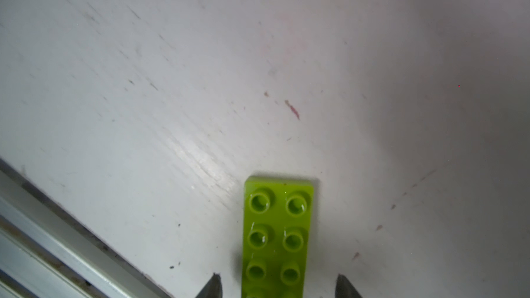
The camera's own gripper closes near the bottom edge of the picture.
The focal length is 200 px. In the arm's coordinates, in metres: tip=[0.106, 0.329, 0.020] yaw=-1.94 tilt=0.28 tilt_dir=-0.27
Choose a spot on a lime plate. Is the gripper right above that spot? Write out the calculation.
Lime plate: pixel (277, 243)
Spot straight below the gripper: (275, 281)
Gap right in the image ≈ 0.000 m
Gap up in the image ≈ 0.019 m
Image right, in the arm's axes = (cos(yaw), sin(yaw)) = (cos(-1.94), sin(-1.94)) = (-0.361, -0.933)
Image up, in the arm's axes = (-sin(yaw), cos(yaw)) = (0.933, -0.361)
Move = gap right * image right + gap up * image up = 0.000 * (-0.361, -0.933) + 0.019 * (0.933, -0.361) = (0.018, -0.007) m
Goal = tip + move = (0.106, 0.329) + (0.018, -0.007) = (0.124, 0.322) m
Length of the move = sqrt(0.018^2 + (-0.007)^2) = 0.019 m
Lined up (within 0.02 m)? 0.019 < 0.02, so yes
